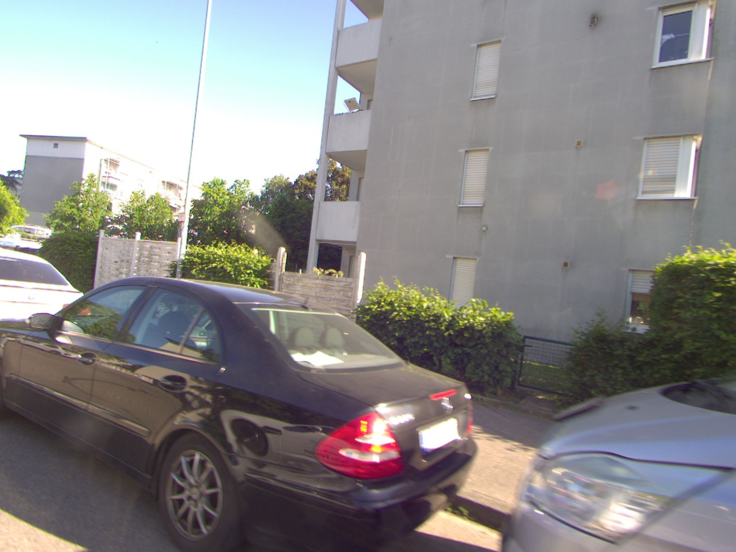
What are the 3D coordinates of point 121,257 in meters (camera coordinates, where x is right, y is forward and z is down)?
(-6.76, 12.34, -0.48)

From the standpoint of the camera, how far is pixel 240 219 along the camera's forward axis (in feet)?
137

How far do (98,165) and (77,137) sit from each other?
4.14 m

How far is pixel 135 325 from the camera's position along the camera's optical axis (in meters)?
3.13

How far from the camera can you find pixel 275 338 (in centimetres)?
430

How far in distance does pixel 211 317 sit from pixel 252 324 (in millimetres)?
349

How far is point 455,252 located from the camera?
11.9m

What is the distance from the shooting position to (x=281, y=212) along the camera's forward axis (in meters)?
20.9

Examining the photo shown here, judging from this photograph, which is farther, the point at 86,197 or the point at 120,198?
the point at 120,198

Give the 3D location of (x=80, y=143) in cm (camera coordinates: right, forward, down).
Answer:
(-3940, 6202, -1738)

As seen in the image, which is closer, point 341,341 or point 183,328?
point 341,341

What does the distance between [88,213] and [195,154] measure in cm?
5581

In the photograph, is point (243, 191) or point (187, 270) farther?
point (243, 191)

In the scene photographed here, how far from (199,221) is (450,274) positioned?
35.9m

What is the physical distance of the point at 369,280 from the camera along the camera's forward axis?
13.3 m

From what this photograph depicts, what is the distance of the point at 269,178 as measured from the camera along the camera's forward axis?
185 feet

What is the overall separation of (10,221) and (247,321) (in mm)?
35394

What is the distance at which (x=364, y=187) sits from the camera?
13697 mm

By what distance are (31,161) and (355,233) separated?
7050 centimetres

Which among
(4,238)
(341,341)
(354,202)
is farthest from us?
(4,238)

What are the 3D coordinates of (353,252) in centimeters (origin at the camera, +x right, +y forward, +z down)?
(-53, 1618, -81)

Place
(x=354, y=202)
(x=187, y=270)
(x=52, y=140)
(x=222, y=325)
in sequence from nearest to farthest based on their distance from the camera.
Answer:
1. (x=222, y=325)
2. (x=187, y=270)
3. (x=354, y=202)
4. (x=52, y=140)

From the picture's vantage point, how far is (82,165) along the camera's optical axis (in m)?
61.8
